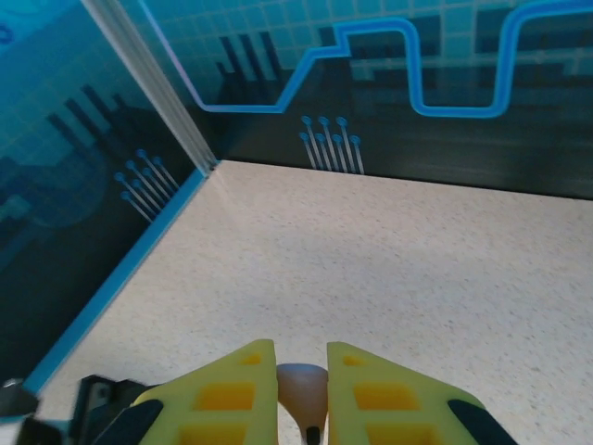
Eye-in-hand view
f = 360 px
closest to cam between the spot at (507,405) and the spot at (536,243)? the spot at (507,405)
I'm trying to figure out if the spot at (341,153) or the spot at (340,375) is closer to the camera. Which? the spot at (340,375)
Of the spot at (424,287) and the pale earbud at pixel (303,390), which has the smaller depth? the pale earbud at pixel (303,390)
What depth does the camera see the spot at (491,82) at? 0.483 m
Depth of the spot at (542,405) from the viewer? 0.410 m
